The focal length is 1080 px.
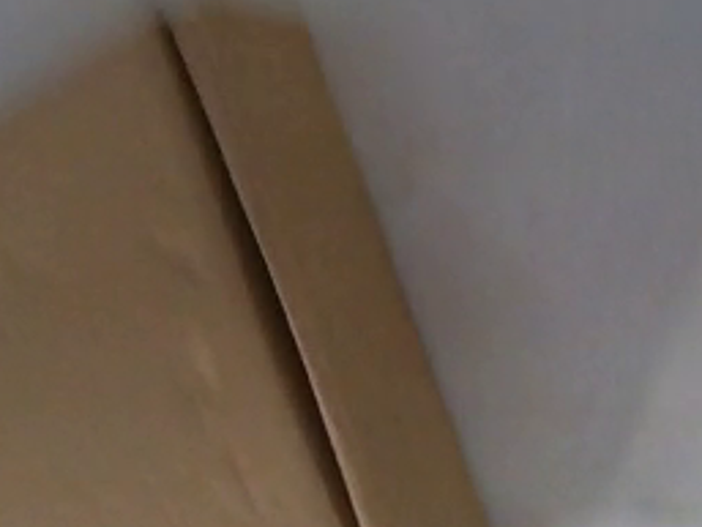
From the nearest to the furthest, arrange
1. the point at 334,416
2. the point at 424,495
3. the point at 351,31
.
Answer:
the point at 334,416, the point at 424,495, the point at 351,31

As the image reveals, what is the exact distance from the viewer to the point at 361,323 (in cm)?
24.7

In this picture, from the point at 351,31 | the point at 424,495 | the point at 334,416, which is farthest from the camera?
the point at 351,31

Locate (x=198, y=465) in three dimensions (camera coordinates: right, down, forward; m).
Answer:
(-0.035, 0.046, 0.241)

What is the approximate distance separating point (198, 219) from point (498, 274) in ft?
0.246

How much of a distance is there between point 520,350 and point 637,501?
45mm

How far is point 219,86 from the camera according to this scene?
22.9 centimetres

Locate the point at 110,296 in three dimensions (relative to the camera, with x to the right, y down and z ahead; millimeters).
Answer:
(-55, 8, 246)

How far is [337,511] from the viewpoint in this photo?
0.225 metres

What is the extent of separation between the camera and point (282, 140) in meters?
0.245

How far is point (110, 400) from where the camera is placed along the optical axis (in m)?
0.250

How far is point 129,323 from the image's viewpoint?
0.801 ft

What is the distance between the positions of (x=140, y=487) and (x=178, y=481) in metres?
0.012

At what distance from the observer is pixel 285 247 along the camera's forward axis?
23.0cm

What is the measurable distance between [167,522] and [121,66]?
104mm

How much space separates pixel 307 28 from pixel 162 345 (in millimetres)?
90

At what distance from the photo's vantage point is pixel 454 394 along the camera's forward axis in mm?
270

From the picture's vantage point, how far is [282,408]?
0.746 ft

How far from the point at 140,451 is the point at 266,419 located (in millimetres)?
38

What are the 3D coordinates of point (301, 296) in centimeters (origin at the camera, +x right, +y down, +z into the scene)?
(-1.0, 0.7, 22.9)

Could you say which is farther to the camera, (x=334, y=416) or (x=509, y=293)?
(x=509, y=293)

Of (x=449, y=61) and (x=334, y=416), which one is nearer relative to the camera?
(x=334, y=416)
